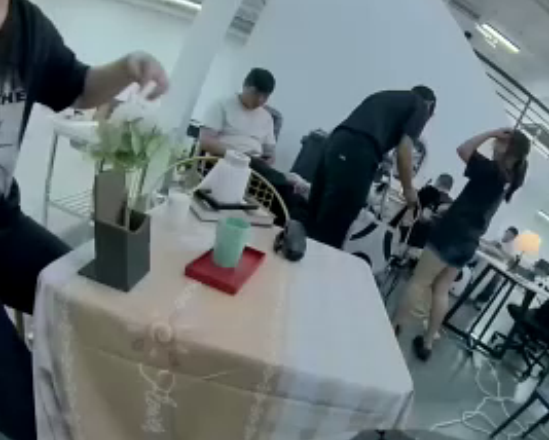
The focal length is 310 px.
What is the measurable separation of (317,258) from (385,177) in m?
1.36

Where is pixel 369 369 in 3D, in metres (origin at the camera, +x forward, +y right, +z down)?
(0.440, 0.142, 0.239)

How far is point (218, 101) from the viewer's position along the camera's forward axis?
204.8 centimetres

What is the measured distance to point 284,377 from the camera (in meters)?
0.40

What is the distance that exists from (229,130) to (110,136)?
165.9cm

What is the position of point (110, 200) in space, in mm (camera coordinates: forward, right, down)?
(453, -235, -32)

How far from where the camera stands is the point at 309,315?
55.2 cm

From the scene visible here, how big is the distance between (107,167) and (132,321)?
0.752ft

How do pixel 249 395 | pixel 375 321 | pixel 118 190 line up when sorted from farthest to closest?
pixel 375 321, pixel 118 190, pixel 249 395

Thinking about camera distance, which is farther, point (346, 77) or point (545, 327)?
point (346, 77)

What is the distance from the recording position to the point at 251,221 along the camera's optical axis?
865 mm

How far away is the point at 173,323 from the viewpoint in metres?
0.43

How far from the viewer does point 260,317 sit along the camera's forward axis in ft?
1.65

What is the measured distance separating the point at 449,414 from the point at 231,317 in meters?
1.36

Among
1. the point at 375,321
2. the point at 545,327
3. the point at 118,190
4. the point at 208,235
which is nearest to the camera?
the point at 118,190

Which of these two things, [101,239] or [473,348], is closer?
[101,239]

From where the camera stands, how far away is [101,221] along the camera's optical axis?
44.0cm

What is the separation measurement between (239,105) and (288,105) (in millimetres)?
1158

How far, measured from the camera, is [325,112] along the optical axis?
121.49 inches

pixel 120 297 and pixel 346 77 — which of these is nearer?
pixel 120 297

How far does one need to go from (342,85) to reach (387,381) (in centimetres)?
310.7

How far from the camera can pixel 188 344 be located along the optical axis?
403 millimetres

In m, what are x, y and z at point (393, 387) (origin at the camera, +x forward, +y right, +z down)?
(0.408, 0.175, 0.261)
